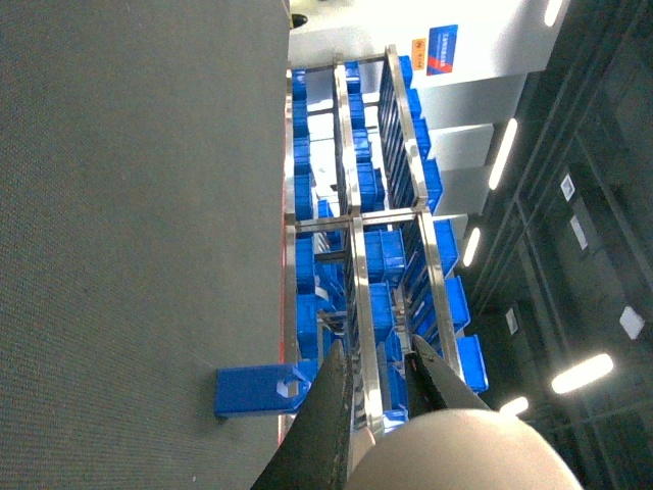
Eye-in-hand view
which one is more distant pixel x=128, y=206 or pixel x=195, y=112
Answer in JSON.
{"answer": "pixel x=195, y=112"}
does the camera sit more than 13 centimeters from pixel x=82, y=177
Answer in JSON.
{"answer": true}
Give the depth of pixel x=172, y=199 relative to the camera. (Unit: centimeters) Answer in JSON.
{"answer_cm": 38.4}
